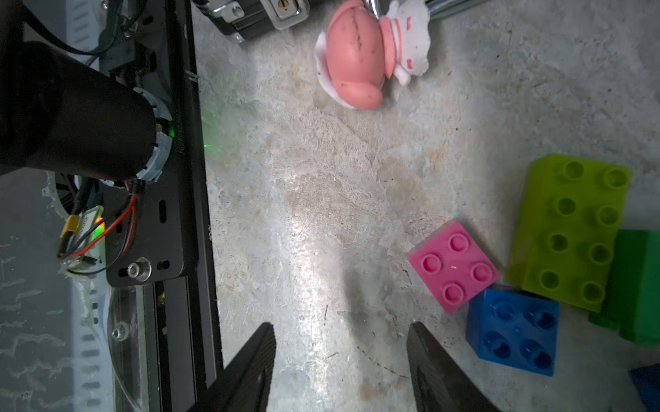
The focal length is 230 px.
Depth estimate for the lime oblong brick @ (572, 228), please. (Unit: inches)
4.2 inches
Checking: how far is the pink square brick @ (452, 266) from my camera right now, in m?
0.114 metres
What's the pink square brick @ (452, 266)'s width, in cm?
3.1 centimetres
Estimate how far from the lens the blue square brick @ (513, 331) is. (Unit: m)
0.108 metres
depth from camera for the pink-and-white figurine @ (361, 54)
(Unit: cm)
11.9 centimetres
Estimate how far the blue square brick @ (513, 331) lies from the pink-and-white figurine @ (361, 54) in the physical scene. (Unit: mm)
146 millimetres
